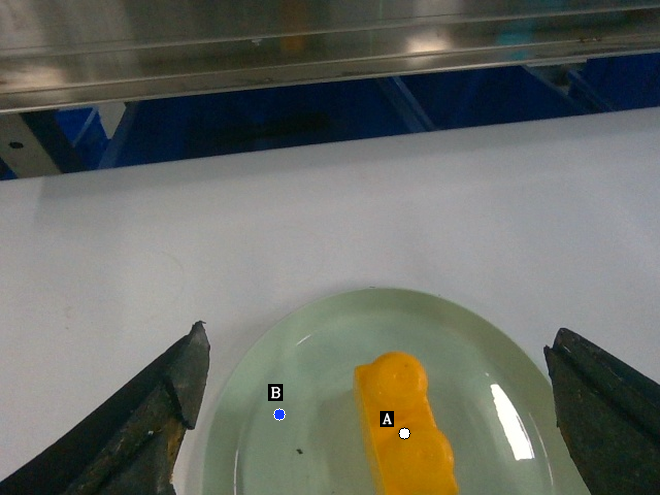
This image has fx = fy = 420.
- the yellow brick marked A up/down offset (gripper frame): down 8 cm
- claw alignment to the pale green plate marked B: left 4 cm, then down 11 cm
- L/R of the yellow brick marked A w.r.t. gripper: right
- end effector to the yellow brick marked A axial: 3 cm
